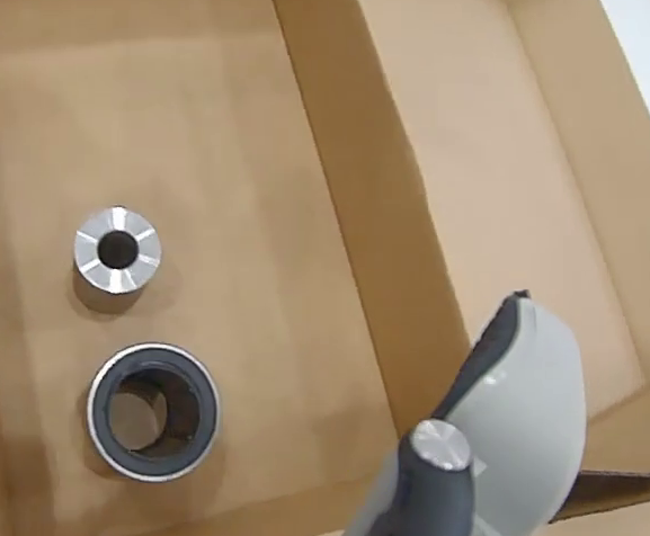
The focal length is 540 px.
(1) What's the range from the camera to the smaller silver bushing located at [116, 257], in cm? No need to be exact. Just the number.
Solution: 23
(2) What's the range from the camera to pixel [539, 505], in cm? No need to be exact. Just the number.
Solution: 9
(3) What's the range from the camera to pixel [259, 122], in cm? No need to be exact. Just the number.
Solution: 32
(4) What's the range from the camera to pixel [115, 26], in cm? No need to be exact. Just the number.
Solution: 30
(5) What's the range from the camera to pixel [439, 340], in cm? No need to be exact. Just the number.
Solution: 27
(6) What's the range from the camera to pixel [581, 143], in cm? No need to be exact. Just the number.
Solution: 43
